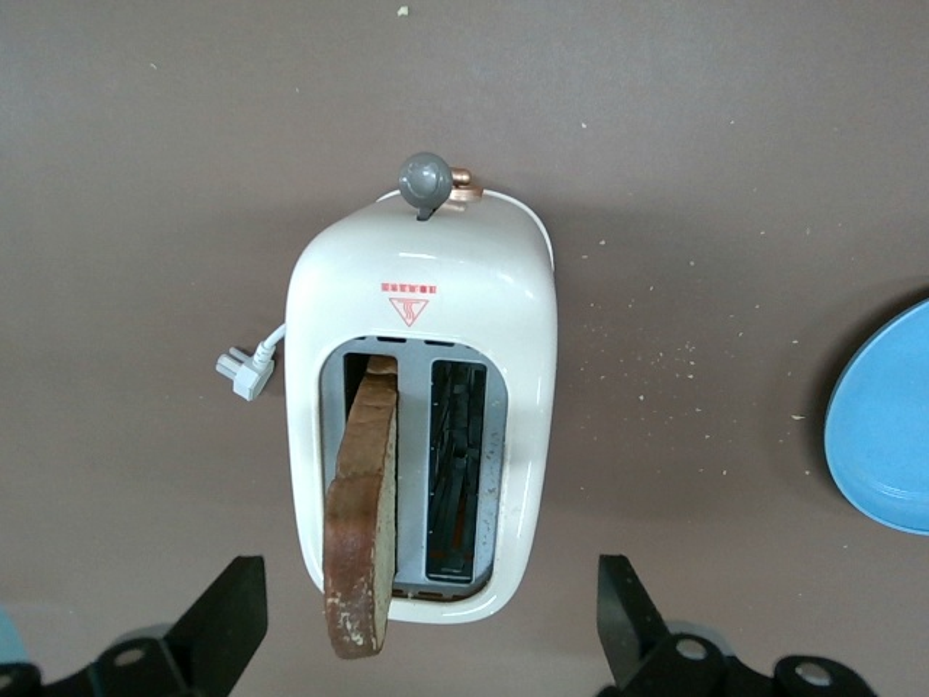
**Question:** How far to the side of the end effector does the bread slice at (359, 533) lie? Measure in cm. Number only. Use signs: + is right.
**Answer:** -3.1

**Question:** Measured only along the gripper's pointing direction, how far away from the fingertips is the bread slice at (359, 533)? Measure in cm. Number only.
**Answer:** 4.5

